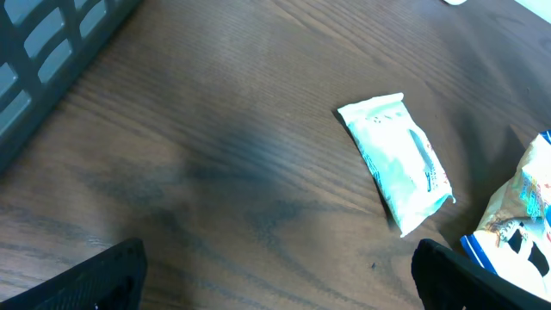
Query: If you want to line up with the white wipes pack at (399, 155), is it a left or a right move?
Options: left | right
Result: right
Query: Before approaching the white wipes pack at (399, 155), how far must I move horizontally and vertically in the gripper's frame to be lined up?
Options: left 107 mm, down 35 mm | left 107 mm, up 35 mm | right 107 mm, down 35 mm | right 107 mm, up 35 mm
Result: right 107 mm, down 35 mm
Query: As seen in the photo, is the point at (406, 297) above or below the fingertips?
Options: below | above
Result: below
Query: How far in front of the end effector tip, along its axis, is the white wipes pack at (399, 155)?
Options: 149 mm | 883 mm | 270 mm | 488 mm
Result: 149 mm
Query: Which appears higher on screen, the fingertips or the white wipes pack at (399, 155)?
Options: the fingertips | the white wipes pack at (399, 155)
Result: the white wipes pack at (399, 155)
